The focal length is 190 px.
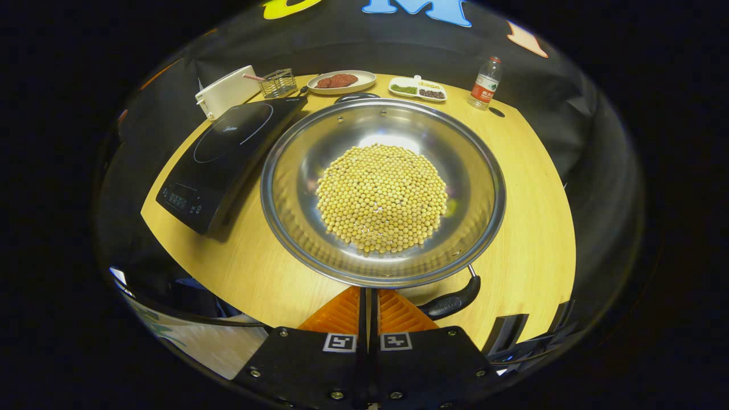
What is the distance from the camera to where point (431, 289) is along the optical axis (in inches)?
6.82

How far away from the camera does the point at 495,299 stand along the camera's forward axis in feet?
0.516

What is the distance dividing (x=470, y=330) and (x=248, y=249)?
30.5cm

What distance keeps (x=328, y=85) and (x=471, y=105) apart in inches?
15.76

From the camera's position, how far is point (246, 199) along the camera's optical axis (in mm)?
239

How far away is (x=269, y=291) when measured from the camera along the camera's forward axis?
0.179 metres

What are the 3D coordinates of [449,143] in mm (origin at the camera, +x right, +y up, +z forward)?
(108, 96, 202)

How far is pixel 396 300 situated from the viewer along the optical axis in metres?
0.111

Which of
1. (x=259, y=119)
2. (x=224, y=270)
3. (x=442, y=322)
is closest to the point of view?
(x=442, y=322)

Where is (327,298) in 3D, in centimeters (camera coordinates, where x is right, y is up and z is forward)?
(-4.2, -11.2, 17.7)

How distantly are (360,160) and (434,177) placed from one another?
0.097 meters

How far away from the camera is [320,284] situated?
0.185m

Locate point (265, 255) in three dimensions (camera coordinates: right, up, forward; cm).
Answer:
(-12.7, -6.6, 20.1)

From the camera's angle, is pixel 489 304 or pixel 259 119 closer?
pixel 489 304

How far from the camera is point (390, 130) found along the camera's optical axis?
0.228 m

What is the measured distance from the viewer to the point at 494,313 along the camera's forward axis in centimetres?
14.8

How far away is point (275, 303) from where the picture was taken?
17.2cm

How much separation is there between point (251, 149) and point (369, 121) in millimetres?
186

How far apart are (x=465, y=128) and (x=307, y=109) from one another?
0.348m

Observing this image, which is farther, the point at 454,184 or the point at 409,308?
the point at 454,184

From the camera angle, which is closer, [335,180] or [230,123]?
[335,180]

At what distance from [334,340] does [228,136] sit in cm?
39.0

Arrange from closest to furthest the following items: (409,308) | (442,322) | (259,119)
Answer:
(409,308) < (442,322) < (259,119)
